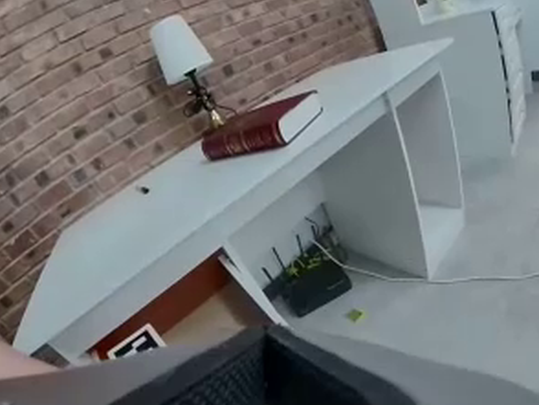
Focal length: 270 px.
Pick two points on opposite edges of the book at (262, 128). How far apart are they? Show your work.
Actual size ≈ 25.7 cm
Edge pixels: (202, 149), (322, 109)
Size in pixels = √((322 - 202)² + (149 - 109)²) = 126 px
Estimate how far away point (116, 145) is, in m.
0.814
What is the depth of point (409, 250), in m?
0.887
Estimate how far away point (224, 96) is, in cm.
98.8
